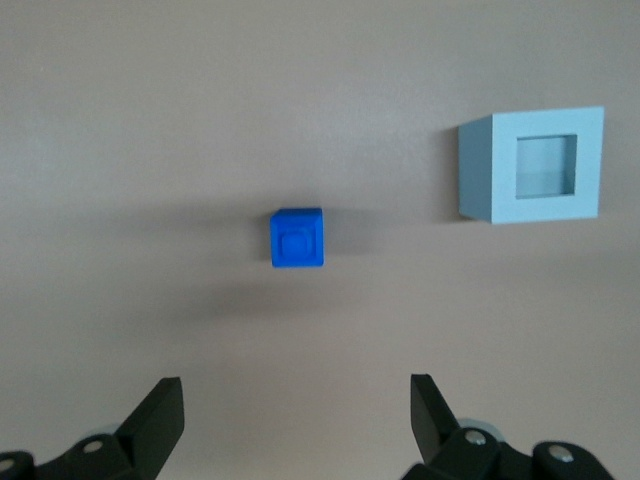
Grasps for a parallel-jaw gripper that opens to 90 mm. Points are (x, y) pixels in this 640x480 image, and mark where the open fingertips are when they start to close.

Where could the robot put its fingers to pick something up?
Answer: [[262, 237], [333, 236]]

